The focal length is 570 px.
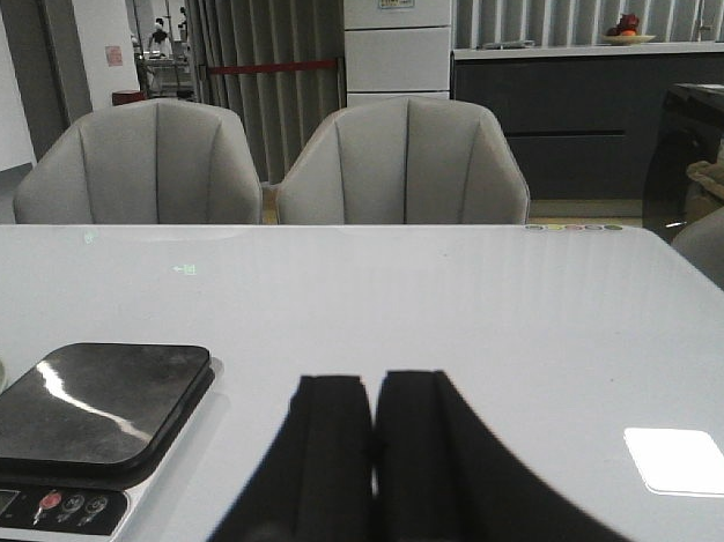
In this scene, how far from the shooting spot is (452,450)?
0.09 metres

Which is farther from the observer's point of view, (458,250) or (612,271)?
(458,250)

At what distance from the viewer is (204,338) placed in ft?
1.88

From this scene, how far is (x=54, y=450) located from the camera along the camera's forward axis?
0.36 metres

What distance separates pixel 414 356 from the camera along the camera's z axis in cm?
52.8

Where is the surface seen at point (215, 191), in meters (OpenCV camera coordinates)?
(-0.302, -0.165, 1.173)

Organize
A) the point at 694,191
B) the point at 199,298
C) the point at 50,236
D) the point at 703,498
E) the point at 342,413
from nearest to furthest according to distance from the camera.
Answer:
the point at 342,413
the point at 703,498
the point at 199,298
the point at 50,236
the point at 694,191

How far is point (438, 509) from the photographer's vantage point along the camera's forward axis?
3.32 inches

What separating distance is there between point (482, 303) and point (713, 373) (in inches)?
8.69

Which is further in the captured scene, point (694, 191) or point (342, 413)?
point (694, 191)

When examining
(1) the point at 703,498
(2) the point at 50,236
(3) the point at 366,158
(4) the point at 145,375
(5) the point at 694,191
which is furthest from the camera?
(5) the point at 694,191

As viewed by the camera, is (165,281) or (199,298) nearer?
(199,298)

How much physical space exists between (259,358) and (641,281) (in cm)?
45.0

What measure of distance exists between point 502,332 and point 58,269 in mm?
575

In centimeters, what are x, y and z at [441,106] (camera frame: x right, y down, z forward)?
(16.4, -34.0, 117.4)

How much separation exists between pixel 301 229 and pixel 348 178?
32.9cm

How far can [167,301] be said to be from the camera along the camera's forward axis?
65.7 centimetres

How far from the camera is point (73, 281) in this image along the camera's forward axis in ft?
2.36

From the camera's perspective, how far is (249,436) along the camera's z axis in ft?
1.40

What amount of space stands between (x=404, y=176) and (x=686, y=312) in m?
0.70

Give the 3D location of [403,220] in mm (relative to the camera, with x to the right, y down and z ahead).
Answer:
(88, -109, 1210)

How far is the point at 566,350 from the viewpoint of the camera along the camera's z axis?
1.738 feet

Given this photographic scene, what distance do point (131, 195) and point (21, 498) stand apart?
0.99 metres
